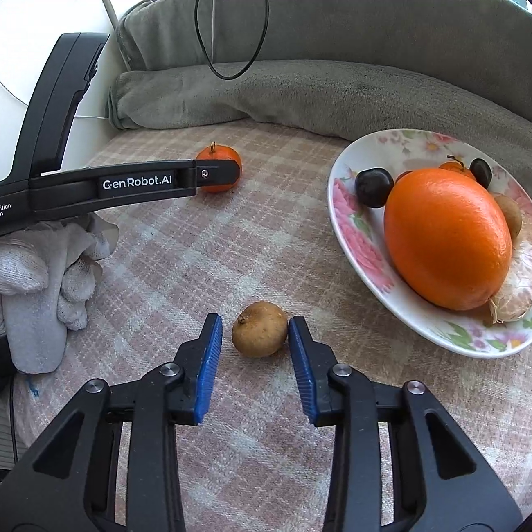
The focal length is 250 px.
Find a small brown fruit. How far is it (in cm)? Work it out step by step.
Pixel: (260, 327)
Edge pixels: (239, 351), (281, 309)
Size in pixels = √((281 - 239)² + (351 - 309)²) = 59 px
True size ≈ 2.8 cm
Depth = focal length · true size / size in pixels = 250 · 2.8 / 59 = 11.9 cm
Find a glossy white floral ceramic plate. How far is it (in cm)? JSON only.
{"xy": [397, 150], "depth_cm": 16.0}
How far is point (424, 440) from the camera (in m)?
0.040
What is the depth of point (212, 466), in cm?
9.4
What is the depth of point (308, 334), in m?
0.101
